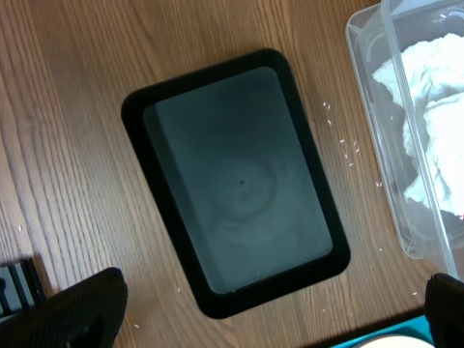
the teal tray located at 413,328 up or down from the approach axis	down
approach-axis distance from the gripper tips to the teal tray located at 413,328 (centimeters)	22
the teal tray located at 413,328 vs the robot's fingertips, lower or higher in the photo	lower
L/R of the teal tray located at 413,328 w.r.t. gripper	right
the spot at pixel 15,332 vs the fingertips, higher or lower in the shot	lower
